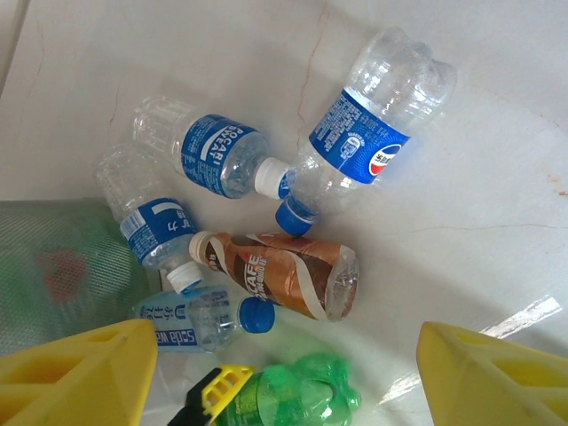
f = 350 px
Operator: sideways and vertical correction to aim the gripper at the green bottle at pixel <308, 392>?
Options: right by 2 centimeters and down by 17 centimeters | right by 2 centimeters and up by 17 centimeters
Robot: right by 2 centimeters and down by 17 centimeters
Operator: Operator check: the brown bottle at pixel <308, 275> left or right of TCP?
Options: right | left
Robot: right
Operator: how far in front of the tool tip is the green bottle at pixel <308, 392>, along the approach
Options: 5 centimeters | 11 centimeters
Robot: 11 centimeters
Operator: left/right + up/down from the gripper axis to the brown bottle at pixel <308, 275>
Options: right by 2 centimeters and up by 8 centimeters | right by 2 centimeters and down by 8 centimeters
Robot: right by 2 centimeters and down by 8 centimeters
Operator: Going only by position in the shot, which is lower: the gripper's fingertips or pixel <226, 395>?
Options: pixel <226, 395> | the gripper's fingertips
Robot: pixel <226, 395>
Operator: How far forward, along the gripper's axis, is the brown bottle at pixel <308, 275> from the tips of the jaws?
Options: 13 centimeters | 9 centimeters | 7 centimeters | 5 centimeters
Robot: 13 centimeters
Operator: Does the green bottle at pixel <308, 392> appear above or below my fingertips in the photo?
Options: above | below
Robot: below
